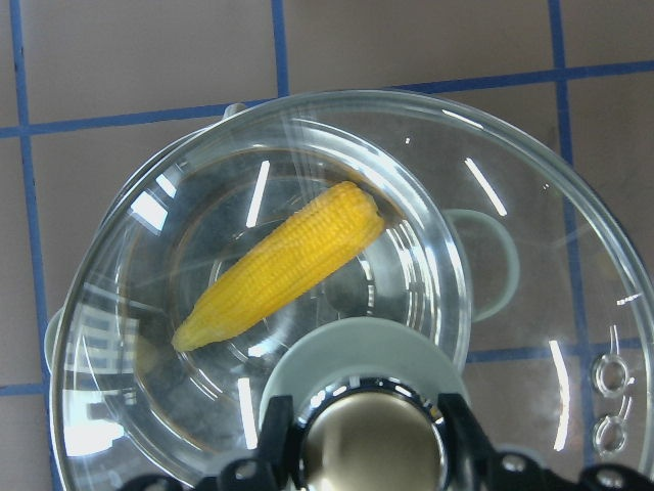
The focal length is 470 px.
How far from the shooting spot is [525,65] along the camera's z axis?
0.411 metres

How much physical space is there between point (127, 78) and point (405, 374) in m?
0.397

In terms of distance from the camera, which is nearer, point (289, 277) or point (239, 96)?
point (289, 277)

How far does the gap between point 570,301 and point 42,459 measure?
19.94 inches

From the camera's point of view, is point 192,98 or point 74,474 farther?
point 192,98

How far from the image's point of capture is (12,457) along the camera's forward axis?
439 mm

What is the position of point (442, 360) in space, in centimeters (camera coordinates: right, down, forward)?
(3.8, 4.0, 16.2)

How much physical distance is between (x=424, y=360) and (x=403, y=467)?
4.0 cm

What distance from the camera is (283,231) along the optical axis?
257 millimetres

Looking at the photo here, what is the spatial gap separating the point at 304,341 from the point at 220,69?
335 millimetres

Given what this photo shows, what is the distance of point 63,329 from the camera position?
194 millimetres

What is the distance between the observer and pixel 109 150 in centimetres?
43.1

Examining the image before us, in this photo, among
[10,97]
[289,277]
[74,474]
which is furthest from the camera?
[10,97]

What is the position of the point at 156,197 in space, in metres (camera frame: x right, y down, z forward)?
(-0.078, -0.020, 0.209)

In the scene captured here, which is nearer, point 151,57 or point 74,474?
point 74,474

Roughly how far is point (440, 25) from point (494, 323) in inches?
10.60

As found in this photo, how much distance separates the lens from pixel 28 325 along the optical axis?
437 millimetres

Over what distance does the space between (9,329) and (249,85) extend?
0.318 metres

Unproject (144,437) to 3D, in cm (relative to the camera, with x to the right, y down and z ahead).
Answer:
(-9.0, 9.3, 22.4)

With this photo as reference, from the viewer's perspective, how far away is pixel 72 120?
1.420ft

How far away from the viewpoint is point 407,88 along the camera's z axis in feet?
1.367

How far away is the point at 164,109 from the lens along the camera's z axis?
0.428 meters

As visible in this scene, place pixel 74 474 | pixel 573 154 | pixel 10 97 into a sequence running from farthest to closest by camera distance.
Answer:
1. pixel 10 97
2. pixel 573 154
3. pixel 74 474
